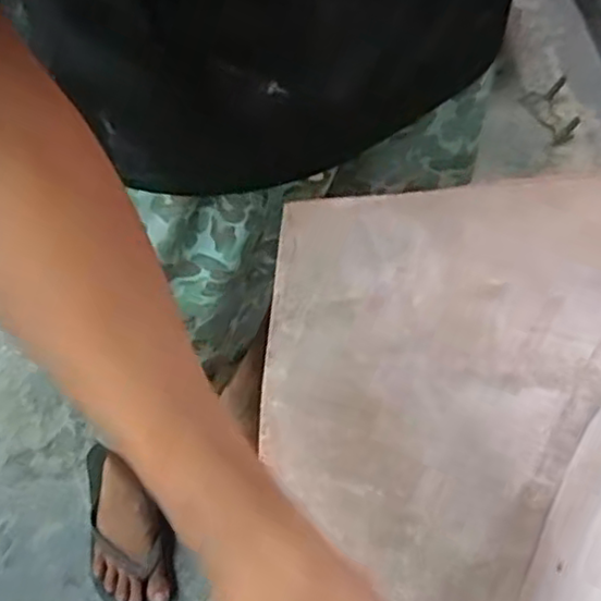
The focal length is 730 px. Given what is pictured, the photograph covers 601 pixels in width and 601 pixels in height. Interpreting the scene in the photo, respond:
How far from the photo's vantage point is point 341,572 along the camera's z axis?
247mm

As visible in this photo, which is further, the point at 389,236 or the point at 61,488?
the point at 61,488

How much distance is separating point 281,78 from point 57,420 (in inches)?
33.86

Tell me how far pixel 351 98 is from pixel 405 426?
0.685 ft

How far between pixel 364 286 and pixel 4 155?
245mm

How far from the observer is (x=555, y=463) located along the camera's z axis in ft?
1.394

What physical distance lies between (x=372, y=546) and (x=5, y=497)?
87.9 cm

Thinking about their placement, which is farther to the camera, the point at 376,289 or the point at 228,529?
the point at 376,289

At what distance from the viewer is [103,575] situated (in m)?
1.015

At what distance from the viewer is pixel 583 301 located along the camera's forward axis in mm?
479

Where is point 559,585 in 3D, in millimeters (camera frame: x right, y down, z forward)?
(120, 134, 341)

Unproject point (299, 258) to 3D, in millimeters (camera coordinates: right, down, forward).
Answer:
(-2, -25, 472)

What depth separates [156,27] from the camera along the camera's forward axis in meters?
0.417

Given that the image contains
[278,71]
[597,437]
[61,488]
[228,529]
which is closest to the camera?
[228,529]

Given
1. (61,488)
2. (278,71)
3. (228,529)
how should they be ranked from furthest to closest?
(61,488) > (278,71) > (228,529)

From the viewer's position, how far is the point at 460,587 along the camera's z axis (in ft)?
1.271

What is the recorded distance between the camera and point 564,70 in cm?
151.8

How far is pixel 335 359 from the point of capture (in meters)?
0.437

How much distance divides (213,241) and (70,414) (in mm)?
713

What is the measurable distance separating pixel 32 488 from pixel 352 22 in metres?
0.919

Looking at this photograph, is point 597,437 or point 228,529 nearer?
point 228,529

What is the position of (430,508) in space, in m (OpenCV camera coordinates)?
(0.072, 0.117, 0.404)

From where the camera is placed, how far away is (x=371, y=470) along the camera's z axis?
0.409 m
